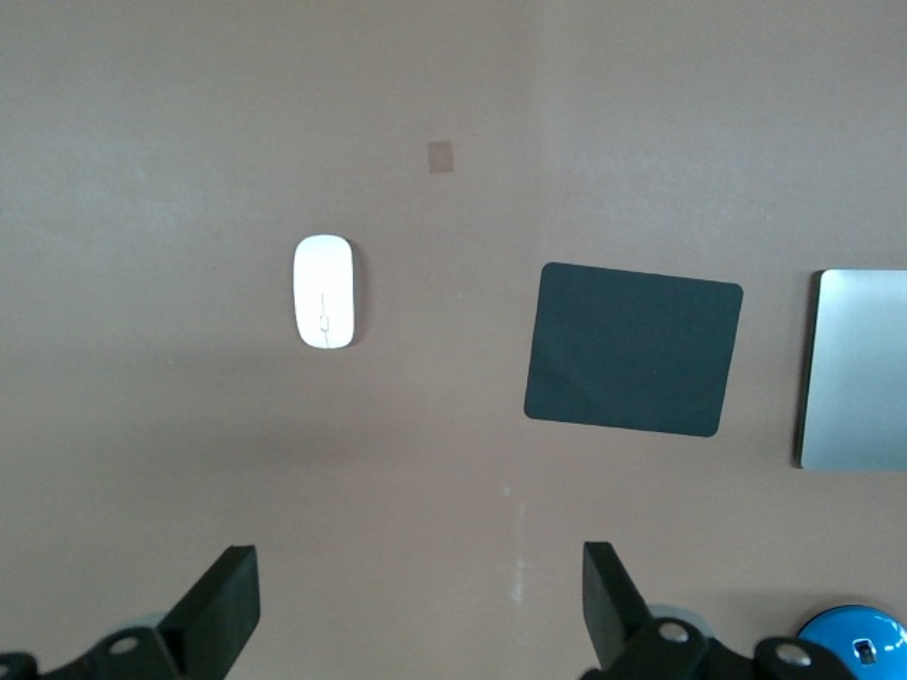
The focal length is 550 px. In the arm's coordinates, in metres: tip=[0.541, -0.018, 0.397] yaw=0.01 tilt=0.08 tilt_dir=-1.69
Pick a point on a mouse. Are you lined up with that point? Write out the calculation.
Mouse: pixel (322, 262)
Going straight down, the gripper lands at: (451, 342)
Gap right in the image ≈ -0.125 m
Gap up in the image ≈ 0.083 m
Image right, in the arm's axes = (cos(yaw), sin(yaw)) = (cos(0.01), sin(0.01)) = (1.000, 0.010)
Image up, in the arm's axes = (-sin(yaw), cos(yaw)) = (-0.010, 1.000)
Move = gap right × image right + gap up × image up = -0.125 × (1.000, 0.010) + 0.083 × (-0.010, 1.000) = (-0.126, 0.082) m
New position = tip + move = (0.541, -0.018) + (-0.126, 0.082) = (0.415, 0.064) m
Length of the move = √((-0.126)² + 0.082²) = 0.150 m
Lined up (within 0.02 m)? 0.150 ≥ 0.02, so no
